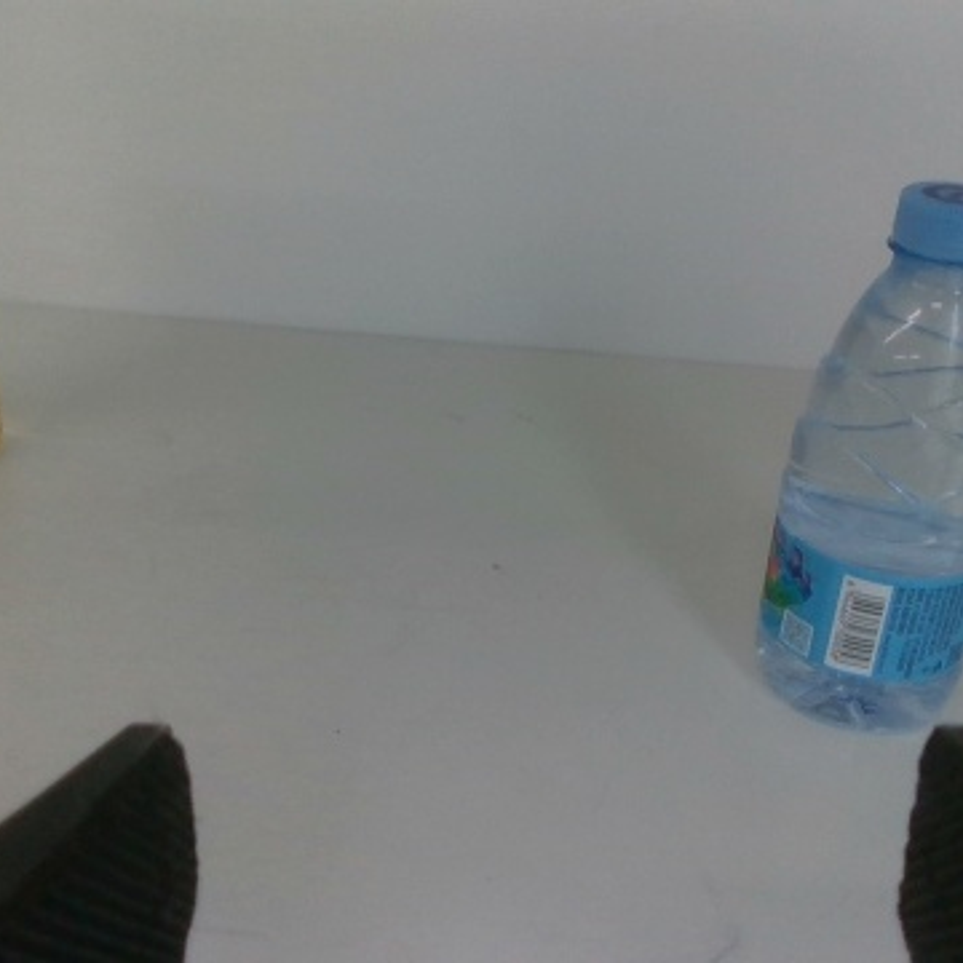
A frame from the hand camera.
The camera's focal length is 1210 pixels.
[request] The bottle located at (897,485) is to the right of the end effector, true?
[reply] Yes
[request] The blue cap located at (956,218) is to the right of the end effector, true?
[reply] Yes
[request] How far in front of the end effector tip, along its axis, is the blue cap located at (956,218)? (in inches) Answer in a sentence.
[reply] The axial distance from the jaws to the blue cap located at (956,218) is 8.7 inches.
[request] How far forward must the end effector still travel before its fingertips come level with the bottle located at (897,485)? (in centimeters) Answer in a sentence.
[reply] Along the tool axis, the bottle located at (897,485) sits beyond the tool tip by 22.7 centimeters.
